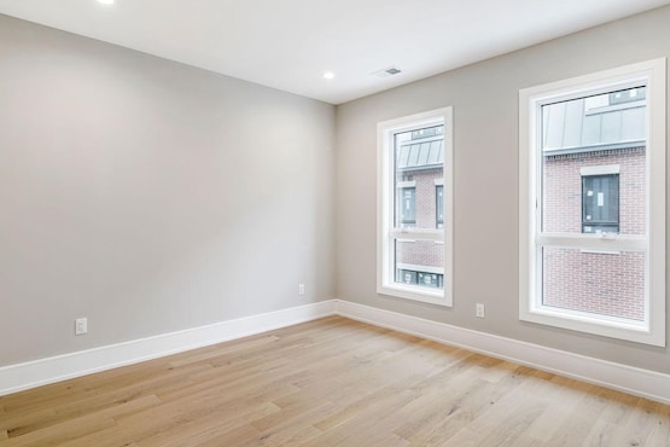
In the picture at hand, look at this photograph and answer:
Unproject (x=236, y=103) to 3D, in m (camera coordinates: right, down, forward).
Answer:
(-1.03, -1.25, 3.99)

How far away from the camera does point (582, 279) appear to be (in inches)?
125

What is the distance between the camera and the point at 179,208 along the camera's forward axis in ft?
11.7

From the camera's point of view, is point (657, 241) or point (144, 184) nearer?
point (657, 241)

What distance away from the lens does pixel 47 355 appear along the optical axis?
9.46ft

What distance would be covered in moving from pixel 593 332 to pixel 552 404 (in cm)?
71

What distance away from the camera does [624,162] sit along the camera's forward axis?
294cm

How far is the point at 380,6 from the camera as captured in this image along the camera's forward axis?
267cm

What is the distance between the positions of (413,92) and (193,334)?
131 inches

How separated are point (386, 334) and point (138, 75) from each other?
136 inches

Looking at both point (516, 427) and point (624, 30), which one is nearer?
point (516, 427)

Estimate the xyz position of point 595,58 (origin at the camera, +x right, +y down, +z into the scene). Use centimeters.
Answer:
(196, -124, 296)

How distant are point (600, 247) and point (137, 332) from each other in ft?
12.6

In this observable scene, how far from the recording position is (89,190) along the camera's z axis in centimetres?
307

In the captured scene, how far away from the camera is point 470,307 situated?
371cm

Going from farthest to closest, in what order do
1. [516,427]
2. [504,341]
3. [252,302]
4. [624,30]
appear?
[252,302]
[504,341]
[624,30]
[516,427]

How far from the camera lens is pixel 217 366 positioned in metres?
3.25

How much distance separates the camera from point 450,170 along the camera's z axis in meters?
3.85

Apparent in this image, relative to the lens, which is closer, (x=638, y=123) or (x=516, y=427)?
(x=516, y=427)

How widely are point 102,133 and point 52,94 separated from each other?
414 mm

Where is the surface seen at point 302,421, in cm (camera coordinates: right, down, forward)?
(-20, 122, 241)

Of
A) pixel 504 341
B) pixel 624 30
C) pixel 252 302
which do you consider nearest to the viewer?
pixel 624 30

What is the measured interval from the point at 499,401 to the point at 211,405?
6.38 feet
